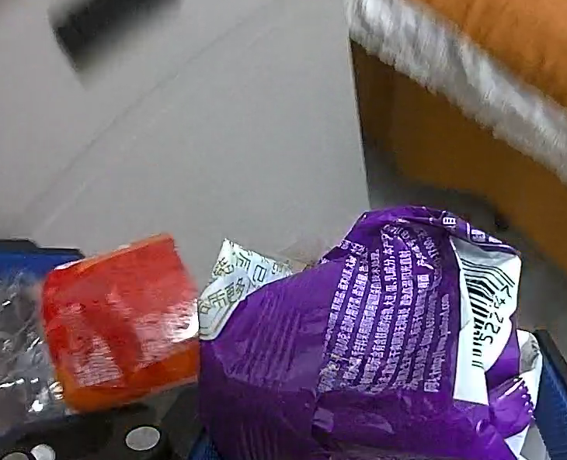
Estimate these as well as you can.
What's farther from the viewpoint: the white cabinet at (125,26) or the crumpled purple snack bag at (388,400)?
The white cabinet
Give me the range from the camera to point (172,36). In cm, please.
Around 26.4 centimeters
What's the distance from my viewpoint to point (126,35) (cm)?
Around 24.0 centimeters
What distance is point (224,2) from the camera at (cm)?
Around 27.3 centimeters
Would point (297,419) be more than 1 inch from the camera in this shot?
Yes
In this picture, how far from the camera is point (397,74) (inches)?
Around 25.1 inches
